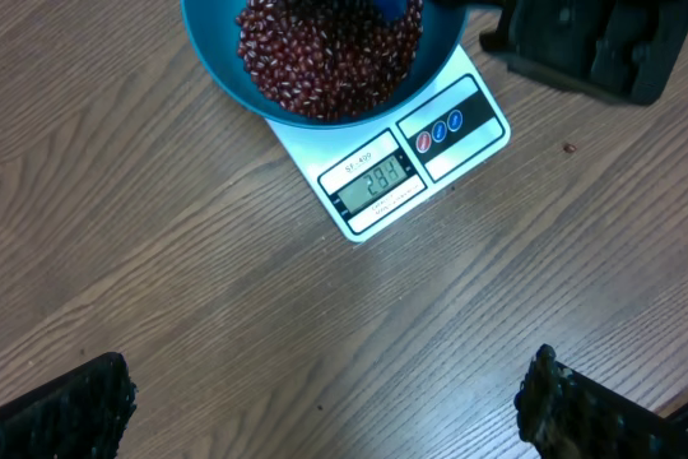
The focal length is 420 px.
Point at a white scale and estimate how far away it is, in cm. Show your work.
Location: (376, 165)
Edges: (310, 185), (478, 73)
Apparent span = √((478 − 310)² + (185 − 73)²) = 202 px
Real span ≈ 15.4 cm
Depth = focal length × real span / apparent span = 420 × 15.4 / 202 = 32.0 cm
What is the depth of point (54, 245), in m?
0.35
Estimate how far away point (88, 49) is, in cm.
34.3
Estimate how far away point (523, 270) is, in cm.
33.8
